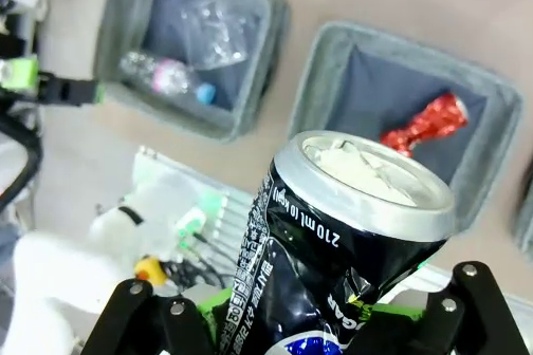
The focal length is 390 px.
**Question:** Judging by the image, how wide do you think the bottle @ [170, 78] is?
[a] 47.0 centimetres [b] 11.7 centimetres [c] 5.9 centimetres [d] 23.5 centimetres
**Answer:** [c] 5.9 centimetres

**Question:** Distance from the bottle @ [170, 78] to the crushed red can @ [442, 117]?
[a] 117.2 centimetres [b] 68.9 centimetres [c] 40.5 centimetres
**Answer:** [c] 40.5 centimetres

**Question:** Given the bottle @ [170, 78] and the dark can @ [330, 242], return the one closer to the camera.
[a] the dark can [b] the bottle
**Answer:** [a] the dark can

